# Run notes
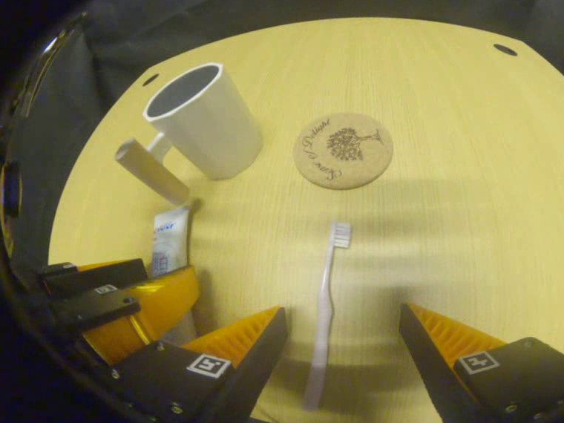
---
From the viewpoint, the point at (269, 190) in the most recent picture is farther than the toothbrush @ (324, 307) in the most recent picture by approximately 5.9 cm.
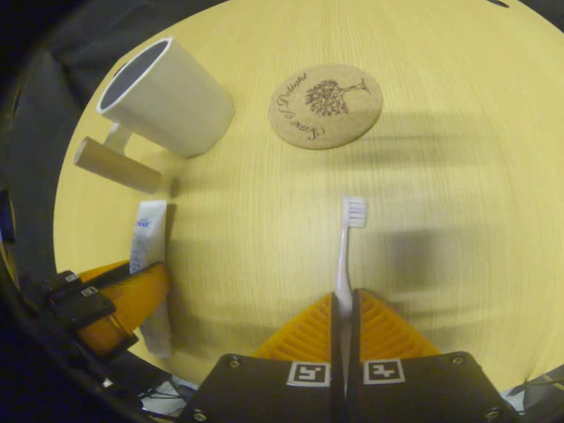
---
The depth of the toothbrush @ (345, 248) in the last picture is 14.2 cm.
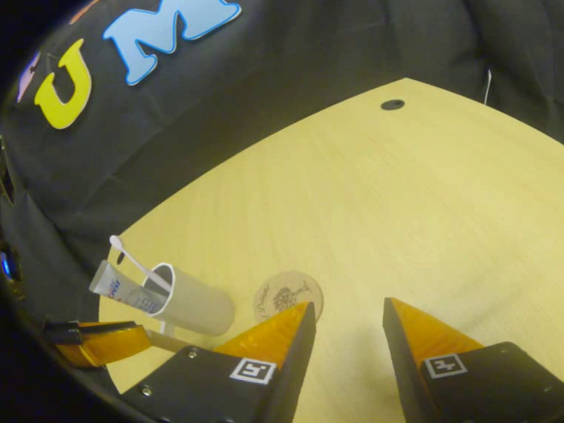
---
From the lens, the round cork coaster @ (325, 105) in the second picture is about 16.4 cm away.
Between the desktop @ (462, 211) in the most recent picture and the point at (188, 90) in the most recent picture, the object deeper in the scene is the point at (188, 90) in the most recent picture.
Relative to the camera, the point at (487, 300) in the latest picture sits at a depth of 14.1 cm.
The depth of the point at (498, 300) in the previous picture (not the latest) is 10.0 cm.
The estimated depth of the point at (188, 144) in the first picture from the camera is 16.9 cm.
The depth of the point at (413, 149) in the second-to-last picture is 14.0 cm.
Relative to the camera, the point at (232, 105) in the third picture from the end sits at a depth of 17.1 cm.
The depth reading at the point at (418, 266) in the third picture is 20.7 cm.
